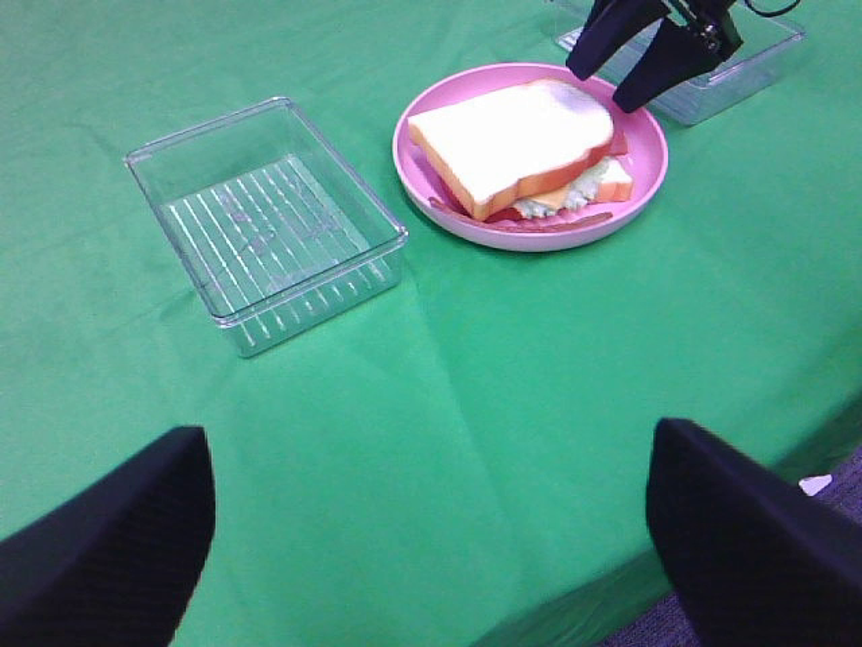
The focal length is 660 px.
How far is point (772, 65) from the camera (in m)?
0.580
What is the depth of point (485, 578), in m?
0.341
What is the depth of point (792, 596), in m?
0.079
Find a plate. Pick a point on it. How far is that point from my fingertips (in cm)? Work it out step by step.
Where the fingertips would meet: at (427, 468), depth ≈ 12.1 cm
Plate: at (590, 223), depth ≈ 46.8 cm
Forward = object depth - fingertip depth = 46.8 - 12.1 = 34.7 cm
Right of the fingertips ≈ 11.4 cm
Down from the fingertips ≈ -8.2 cm
Distance = √(forward² + right² + down²) = √(34.7² + 11.4² + (-8.2)²) = 37.4 cm
